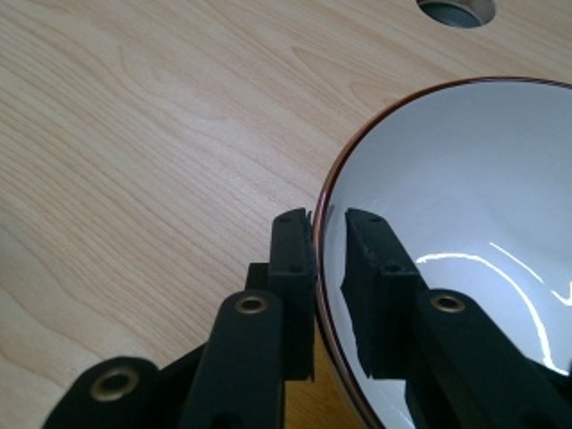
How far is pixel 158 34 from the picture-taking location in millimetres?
214

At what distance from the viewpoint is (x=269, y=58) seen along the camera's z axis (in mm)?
209

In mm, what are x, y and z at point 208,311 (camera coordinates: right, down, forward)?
(-29, 36, 145)

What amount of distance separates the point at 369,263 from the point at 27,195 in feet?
0.507

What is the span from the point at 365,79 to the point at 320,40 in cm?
3.7

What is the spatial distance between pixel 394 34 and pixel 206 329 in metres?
0.189

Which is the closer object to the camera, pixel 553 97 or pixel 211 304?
pixel 553 97

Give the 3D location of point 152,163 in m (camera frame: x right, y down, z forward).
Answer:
(-0.060, -0.023, 0.175)

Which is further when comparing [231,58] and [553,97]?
[231,58]

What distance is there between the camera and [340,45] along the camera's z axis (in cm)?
21.6

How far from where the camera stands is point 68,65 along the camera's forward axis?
20.1 cm

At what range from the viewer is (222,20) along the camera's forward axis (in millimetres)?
221

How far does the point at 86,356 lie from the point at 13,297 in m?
0.038

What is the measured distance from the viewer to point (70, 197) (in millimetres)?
166

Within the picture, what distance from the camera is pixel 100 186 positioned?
0.169m

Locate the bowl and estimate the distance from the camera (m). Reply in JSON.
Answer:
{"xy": [508, 179], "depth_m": 0.137}

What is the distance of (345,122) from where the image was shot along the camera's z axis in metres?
0.190

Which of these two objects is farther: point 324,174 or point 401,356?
point 324,174
